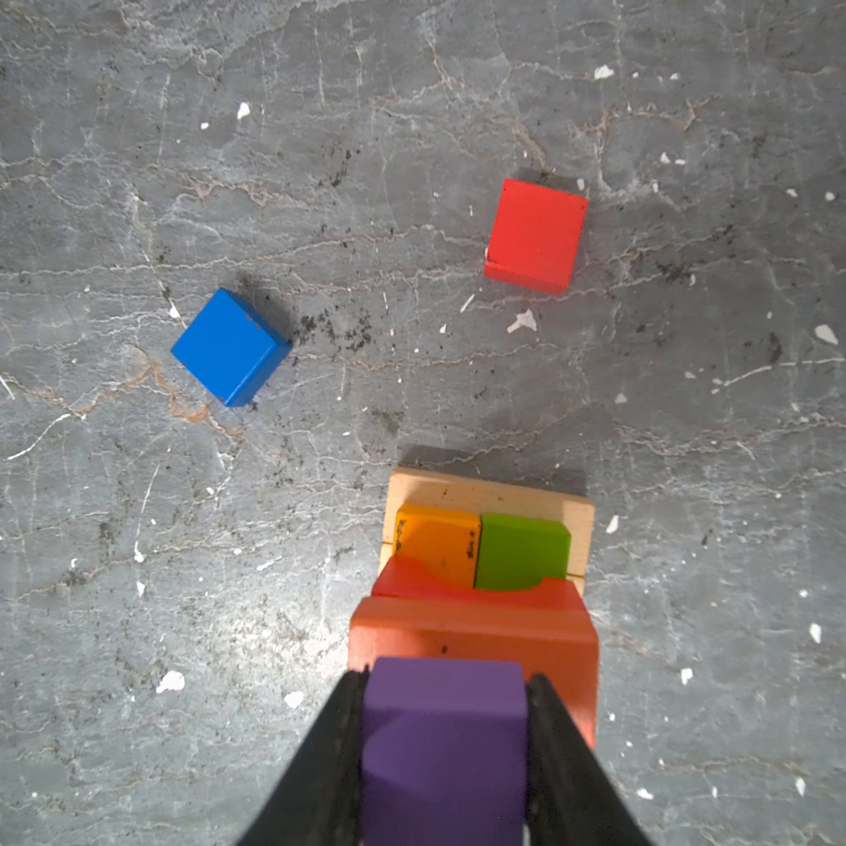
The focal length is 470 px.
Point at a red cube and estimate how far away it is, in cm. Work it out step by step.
Position in the image: (535, 237)
Endpoints: (493, 226), (577, 248)
Size in pixels = sqrt((577 - 493)**2 + (248 - 226)**2) = 87 px
Real size ~ 3.0 cm
Distance = focal length * real size / size in pixels = 470 * 3.0 / 87 = 16.2 cm
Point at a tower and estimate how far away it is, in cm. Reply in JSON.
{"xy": [488, 558], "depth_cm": 15.6}
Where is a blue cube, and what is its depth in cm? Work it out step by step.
Position in the image: (232, 346)
Endpoints: (200, 384), (259, 315)
Size in pixels = sqrt((259 - 200)**2 + (384 - 315)**2) = 91 px
Real size ~ 3.2 cm
Distance = focal length * real size / size in pixels = 470 * 3.2 / 91 = 16.5 cm
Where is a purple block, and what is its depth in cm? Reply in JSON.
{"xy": [443, 739], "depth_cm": 8.4}
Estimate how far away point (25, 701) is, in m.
0.201
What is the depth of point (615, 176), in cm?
17.7
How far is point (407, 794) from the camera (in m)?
0.083
